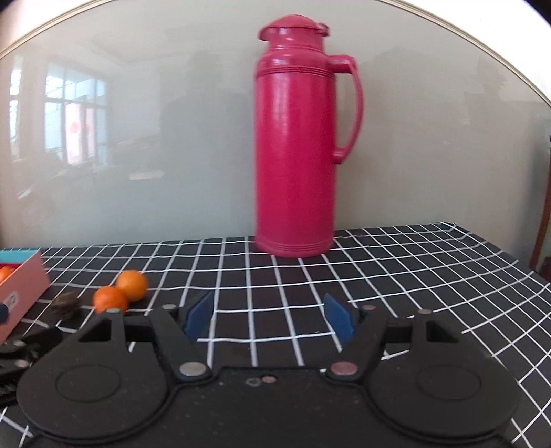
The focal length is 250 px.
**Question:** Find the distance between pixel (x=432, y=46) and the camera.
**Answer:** 39.6 cm.

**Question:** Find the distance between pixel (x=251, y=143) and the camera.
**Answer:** 44.6 cm.

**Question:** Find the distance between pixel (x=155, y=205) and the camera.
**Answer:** 46.0 cm.

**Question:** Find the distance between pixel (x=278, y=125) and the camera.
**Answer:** 34.4 cm.

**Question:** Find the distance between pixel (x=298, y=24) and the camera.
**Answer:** 28.6 cm.

